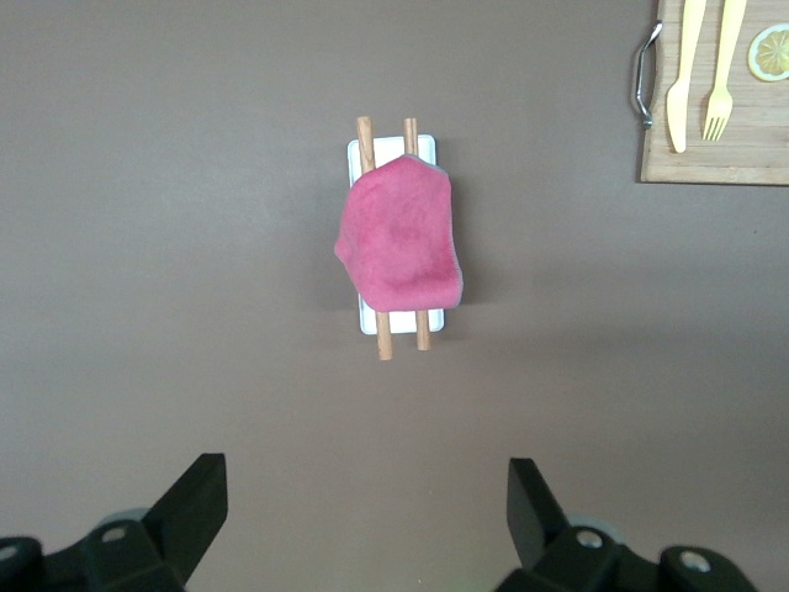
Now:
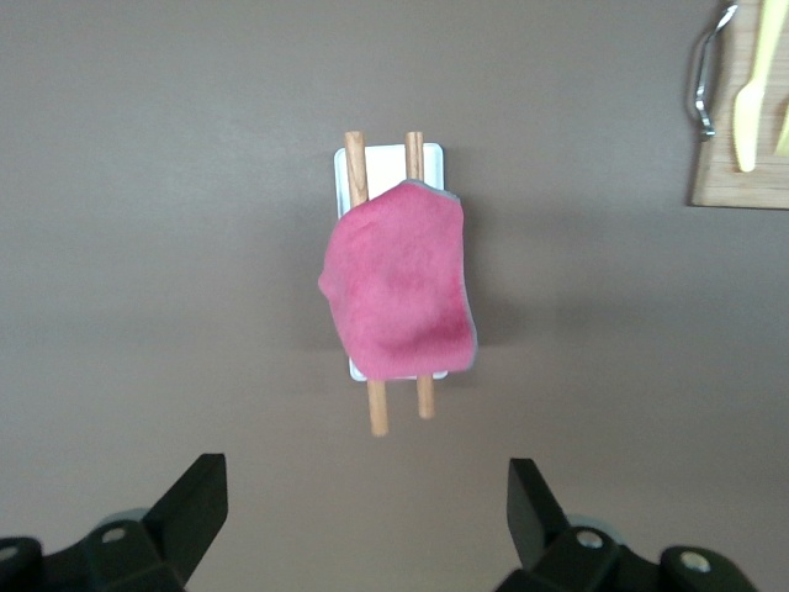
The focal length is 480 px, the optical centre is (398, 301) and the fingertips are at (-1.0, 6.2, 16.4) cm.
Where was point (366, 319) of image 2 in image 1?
[374, 260]
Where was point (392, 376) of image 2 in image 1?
[395, 308]
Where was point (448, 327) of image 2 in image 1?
[439, 272]
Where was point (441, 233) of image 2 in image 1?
[433, 198]
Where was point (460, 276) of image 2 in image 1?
[449, 235]
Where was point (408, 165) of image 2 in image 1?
[406, 146]
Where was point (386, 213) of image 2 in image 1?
[389, 178]
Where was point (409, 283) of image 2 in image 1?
[408, 235]
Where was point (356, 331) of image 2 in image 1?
[366, 271]
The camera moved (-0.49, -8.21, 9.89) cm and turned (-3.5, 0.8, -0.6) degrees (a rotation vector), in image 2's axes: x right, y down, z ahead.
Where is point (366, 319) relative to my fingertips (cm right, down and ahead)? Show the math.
In image 1: (374, 260)
Lens distortion: small
Corrected for the turn = (374, 260) rotated by (3.5, -0.8, 0.6) degrees = (368, 230)
Parallax in y = 230 − 319 = -89 px
Pixels from centre = 230 − 301 = -71 px
Depth = (focal length × move down − pixels from centre × move ahead) / parallax = (480 × (-8.21) − (-71) × 9.89) / (-89) = (-3940.8 − (-702.19)) / (-89) = -3238.61 / (-89) = 36.4 cm
Right of the camera = (x − centre x) × depth / focal length = (366 − 398) × 36.4 / 480 = -2.4 cm
Down from the camera = (y − centre y) × depth / focal length = (319 − 301) × 36.4 / 480 = 1.4 cm
Offset = (right, down, depth) − fingertips = (-2.4, 1.4, 36.4) − (-1.0, 6.2, 16.4) = (-1.4, -4.8, 20.0) cm
Is that point where the fingertips would close? no
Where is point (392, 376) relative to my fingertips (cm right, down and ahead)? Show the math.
In image 1: (395, 308)
Lens distortion: small
Corrected for the turn = (395, 308) rotated by (3.5, -0.8, 0.6) degrees = (388, 279)
Parallax in y = 279 − 376 = -97 px
Pixels from centre = 279 − 301 = -22 px
Depth = (focal length × move down − pixels from centre × move ahead) / parallax = (480 × (-8.21) − (-22) × 9.89) / (-97) = (-3940.8 − (-217.58)) / (-97) = -3723.22 / (-97) = 38.4 cm
Right of the camera = (x − centre x) × depth / focal length = (392 − 398) × 38.4 / 480 = -0.5 cm
Down from the camera = (y − centre y) × depth / focal length = (376 − 301) × 38.4 / 480 = 6.0 cm
Offset = (right, down, depth) − fingertips = (-0.5, 6.0, 38.4) − (-1.0, 6.2, 16.4) = (0.5, -0.2, 22.0) cm
Is that point where the fingertips would close? no
